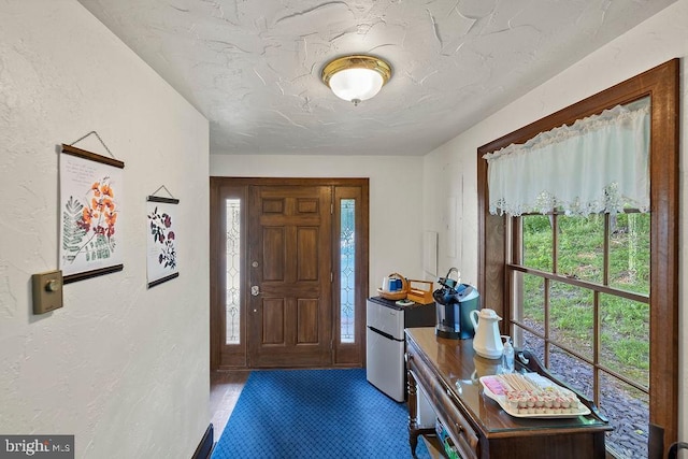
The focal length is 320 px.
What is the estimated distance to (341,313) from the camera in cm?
346

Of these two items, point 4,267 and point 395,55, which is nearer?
point 4,267

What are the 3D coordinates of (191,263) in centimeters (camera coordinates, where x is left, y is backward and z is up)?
(95, -199, -21)

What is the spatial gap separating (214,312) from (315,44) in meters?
2.90

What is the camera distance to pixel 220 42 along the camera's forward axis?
4.07 ft

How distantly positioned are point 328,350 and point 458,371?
215 centimetres

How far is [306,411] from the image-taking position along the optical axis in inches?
104

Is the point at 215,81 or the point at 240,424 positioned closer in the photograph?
the point at 215,81

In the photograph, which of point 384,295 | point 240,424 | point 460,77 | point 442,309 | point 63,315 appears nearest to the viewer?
point 63,315

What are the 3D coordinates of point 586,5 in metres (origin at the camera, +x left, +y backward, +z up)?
(-0.79, -1.04, 0.73)

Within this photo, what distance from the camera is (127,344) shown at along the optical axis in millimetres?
1307

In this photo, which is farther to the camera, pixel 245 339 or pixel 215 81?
pixel 245 339

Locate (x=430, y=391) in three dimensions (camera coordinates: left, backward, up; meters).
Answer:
(-0.45, -1.64, -0.84)

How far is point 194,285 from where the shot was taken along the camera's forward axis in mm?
2014

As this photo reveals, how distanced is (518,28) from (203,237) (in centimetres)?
205

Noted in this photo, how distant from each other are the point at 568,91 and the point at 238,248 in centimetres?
300

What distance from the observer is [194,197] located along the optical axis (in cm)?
202

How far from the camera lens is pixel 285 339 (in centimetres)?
342

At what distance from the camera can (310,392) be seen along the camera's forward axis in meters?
2.92

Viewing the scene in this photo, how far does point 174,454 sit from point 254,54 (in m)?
2.05

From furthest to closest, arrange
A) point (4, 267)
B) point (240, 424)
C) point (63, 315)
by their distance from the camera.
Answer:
point (240, 424), point (63, 315), point (4, 267)

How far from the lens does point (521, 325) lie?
2.05 meters

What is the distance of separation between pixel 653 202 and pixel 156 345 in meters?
2.13
